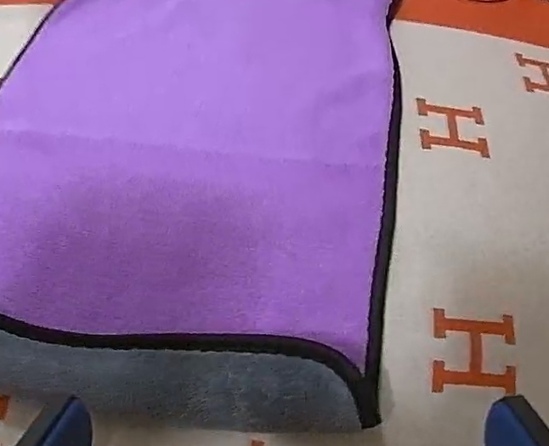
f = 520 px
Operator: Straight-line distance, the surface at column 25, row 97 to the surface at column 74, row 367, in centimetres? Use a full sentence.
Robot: The straight-line distance between the surface at column 25, row 97 and the surface at column 74, row 367 is 21.2 centimetres.
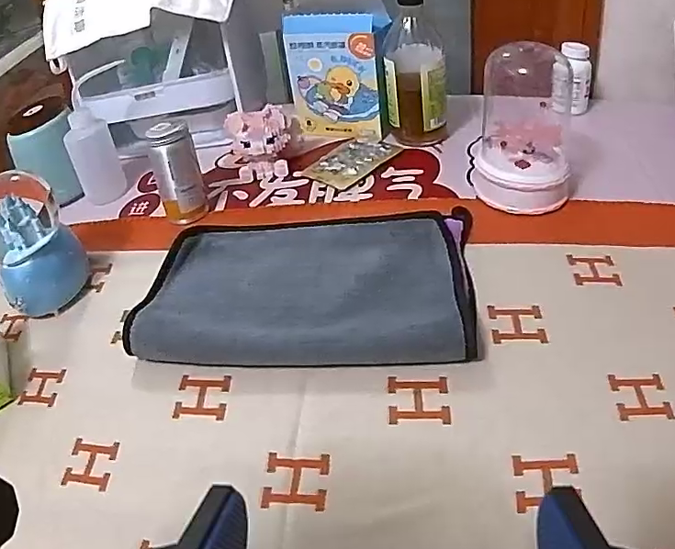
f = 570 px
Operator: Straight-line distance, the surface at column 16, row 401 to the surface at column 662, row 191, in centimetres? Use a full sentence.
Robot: The straight-line distance between the surface at column 16, row 401 and the surface at column 662, row 191 is 72.9 centimetres.
